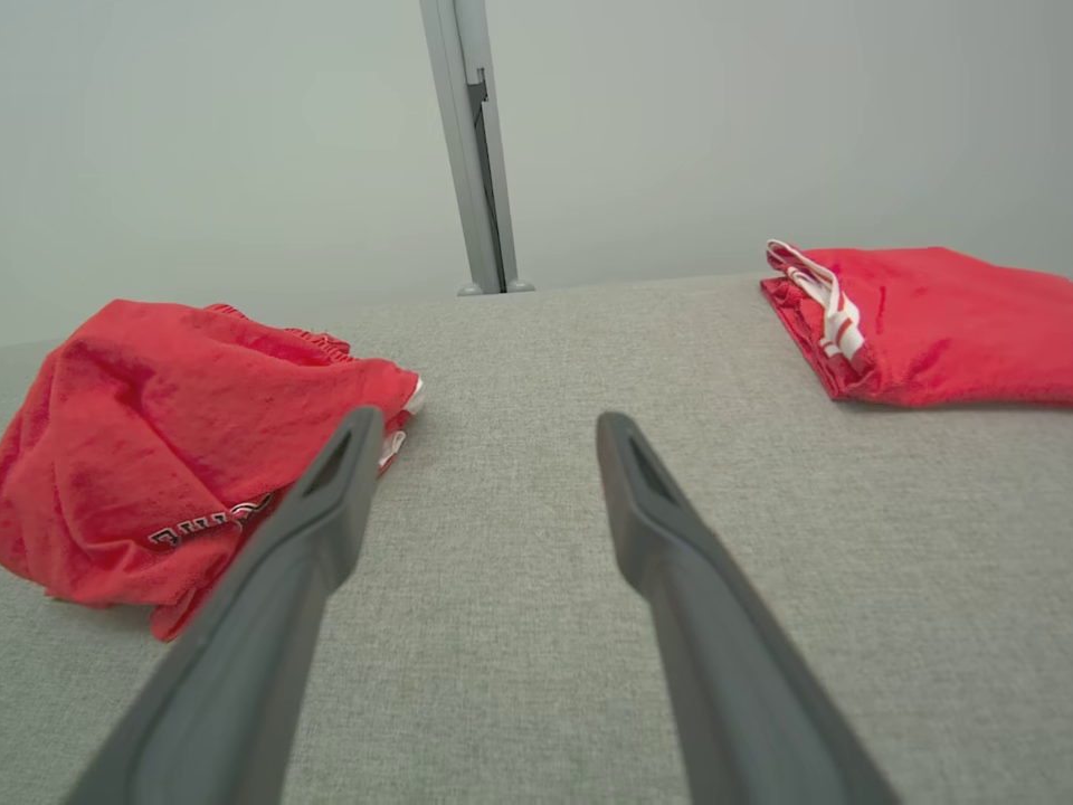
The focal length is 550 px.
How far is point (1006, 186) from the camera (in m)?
0.620
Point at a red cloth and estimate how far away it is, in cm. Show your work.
Position in the image: (188, 404)
Edges: (134, 603), (247, 319)
Span in pixels = √((247 - 134)² + (603 - 319)²) = 306 px
Actual span ≈ 12.7 cm
Distance from the camera = focal length · actual span / span in pixels = 550 · 12.7 / 306 = 22.8 cm
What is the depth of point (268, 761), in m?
0.058
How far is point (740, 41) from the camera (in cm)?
58.0
